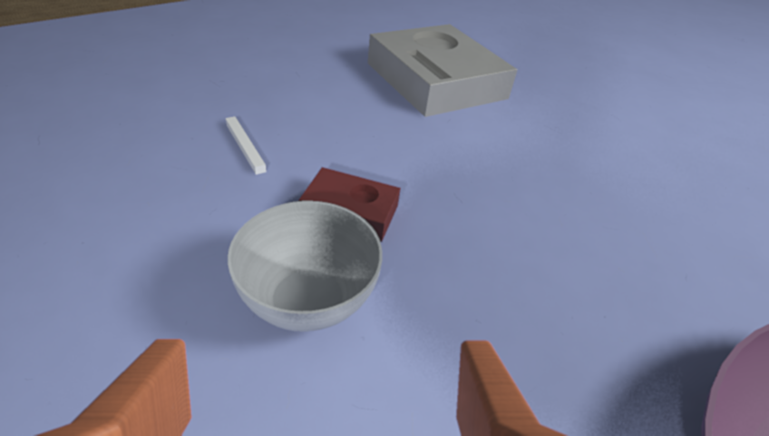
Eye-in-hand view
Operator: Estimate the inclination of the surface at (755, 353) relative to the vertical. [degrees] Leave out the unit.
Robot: 35
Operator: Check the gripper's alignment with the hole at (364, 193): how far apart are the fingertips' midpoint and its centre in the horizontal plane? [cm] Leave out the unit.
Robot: 20.1
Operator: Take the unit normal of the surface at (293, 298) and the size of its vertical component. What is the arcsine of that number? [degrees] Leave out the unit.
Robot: 90
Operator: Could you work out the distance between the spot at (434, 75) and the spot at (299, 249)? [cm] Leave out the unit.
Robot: 23.5
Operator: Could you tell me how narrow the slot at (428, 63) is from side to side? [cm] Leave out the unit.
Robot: 1.3
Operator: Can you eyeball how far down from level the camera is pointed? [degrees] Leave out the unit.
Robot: 42
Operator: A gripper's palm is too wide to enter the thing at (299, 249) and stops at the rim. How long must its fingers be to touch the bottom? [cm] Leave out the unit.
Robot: 3.9
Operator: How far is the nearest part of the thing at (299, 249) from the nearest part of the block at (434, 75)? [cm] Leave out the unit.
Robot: 19.7
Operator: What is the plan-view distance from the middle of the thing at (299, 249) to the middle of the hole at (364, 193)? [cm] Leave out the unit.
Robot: 8.6
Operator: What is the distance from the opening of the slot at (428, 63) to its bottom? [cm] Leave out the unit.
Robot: 0.6
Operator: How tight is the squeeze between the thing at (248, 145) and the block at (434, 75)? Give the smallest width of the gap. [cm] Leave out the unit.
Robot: 16.5
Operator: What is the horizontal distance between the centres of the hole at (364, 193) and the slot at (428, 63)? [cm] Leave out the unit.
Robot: 19.3
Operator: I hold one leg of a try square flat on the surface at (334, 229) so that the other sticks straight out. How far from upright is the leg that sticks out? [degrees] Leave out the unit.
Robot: 71
